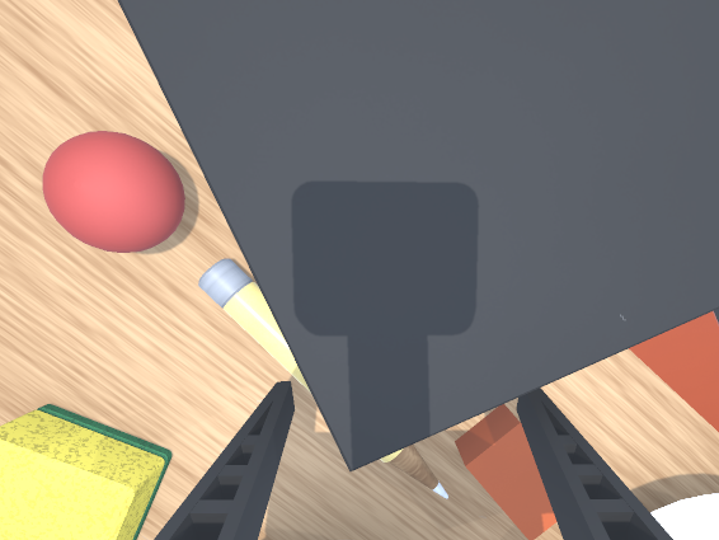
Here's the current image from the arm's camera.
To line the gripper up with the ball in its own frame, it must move 5.0 centimeters up.
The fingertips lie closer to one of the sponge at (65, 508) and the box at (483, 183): the box.
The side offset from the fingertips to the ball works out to 9.5 centimeters left.
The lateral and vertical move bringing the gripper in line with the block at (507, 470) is 4.5 centimeters right and 6.4 centimeters down.
